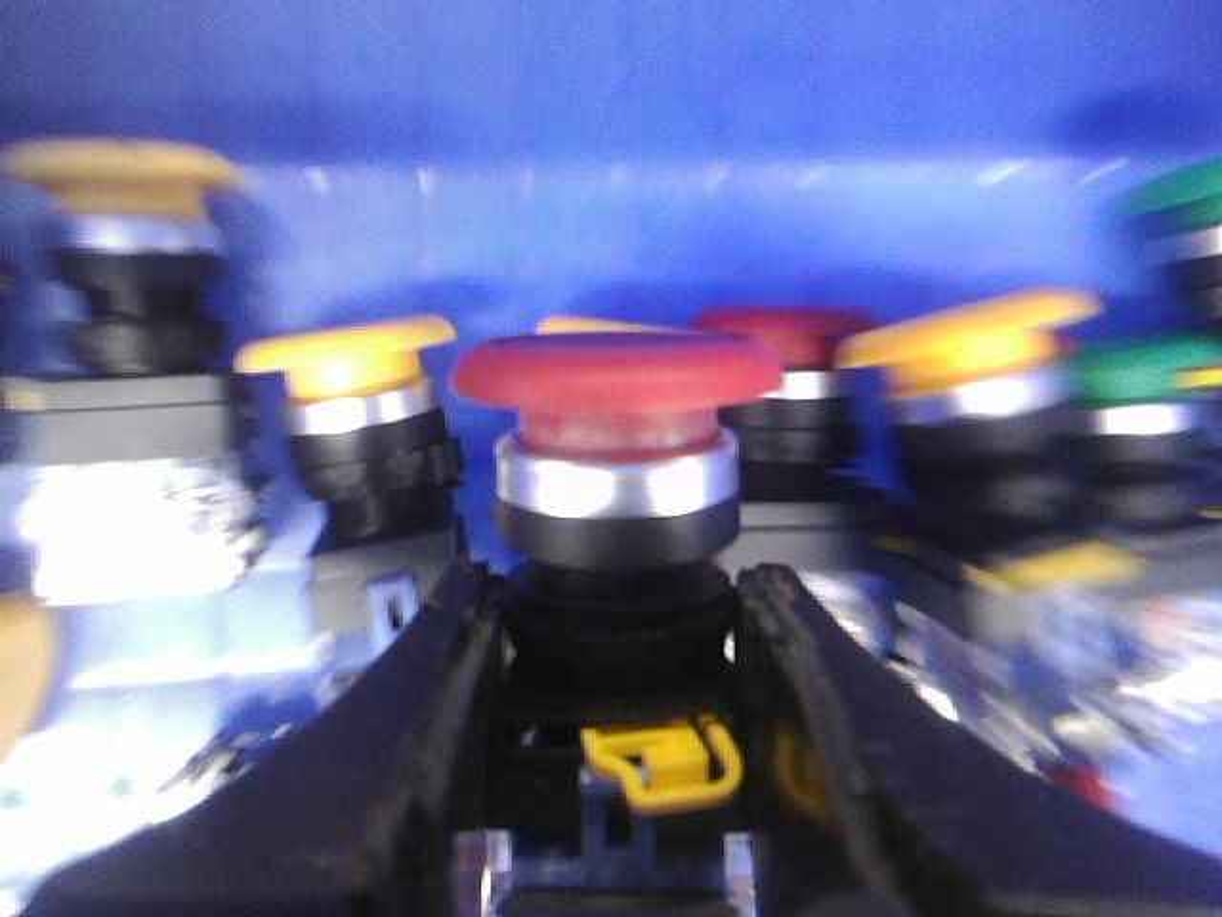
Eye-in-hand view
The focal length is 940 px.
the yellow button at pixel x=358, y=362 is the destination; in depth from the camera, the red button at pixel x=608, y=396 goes farther
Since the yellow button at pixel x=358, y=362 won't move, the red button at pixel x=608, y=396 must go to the left in the image to meet it.
